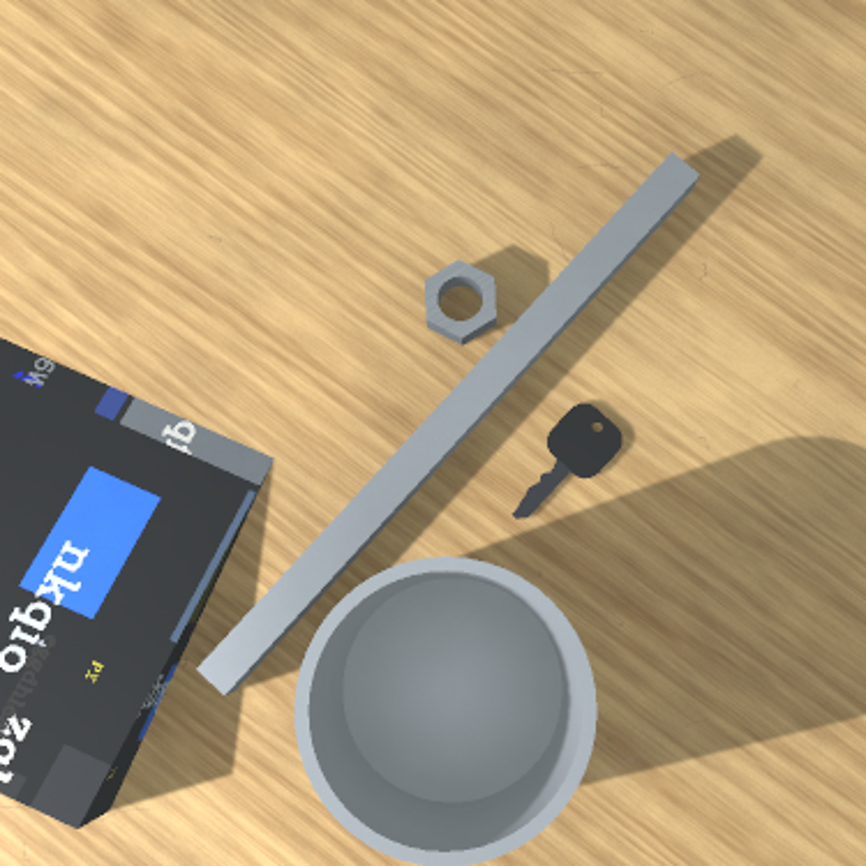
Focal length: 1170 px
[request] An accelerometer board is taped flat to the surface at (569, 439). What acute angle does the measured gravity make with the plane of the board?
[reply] Approx. 90°
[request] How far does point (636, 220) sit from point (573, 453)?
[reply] Approx. 8.8 cm
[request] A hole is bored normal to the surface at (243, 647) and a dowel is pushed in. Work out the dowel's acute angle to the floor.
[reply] Approx. 89°
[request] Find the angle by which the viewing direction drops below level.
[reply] Approx. 82°
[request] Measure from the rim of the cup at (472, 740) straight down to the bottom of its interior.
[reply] Approx. 7.6 cm
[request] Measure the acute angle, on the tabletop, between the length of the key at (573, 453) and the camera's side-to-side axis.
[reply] Approx. 47°
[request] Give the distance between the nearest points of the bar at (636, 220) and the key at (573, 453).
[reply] Approx. 2.2 cm
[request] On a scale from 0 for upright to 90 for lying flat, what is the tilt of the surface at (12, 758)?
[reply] Approx. 77°
